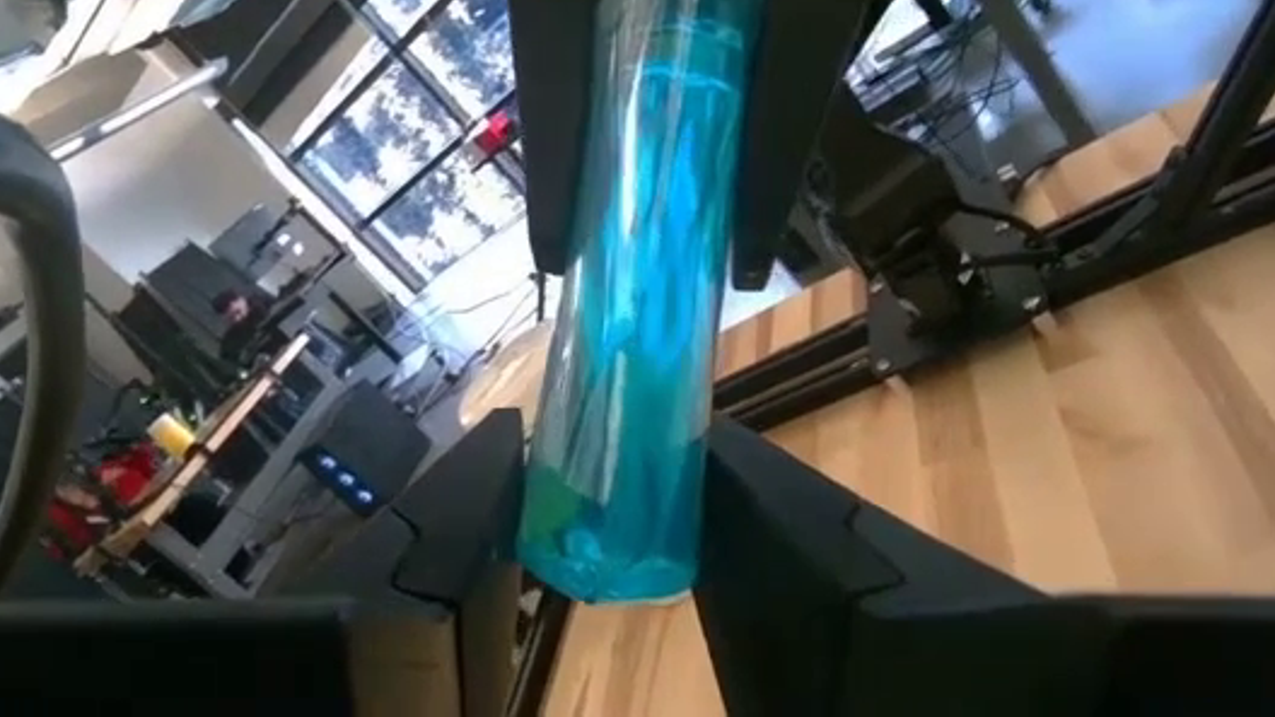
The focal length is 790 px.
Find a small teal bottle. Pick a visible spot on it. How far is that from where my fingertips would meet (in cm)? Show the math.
Where the fingertips would meet: pixel (603, 426), depth: about 11.0 cm
Small teal bottle: pixel (614, 464), depth: about 8.1 cm
Forward = object depth - fingertip depth = 8.1 - 11.0 = -2.9 cm
Right of the fingertips: about -0.2 cm
Down from the fingertips: about -0.1 cm
Total distance = sqrt(forward^2 + right^2 + down^2) = sqrt((-2.9)^2 + (-0.2)^2 + (-0.1)^2) = 2.9 cm
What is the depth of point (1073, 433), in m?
0.452
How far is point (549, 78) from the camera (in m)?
0.091
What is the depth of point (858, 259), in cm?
55.0
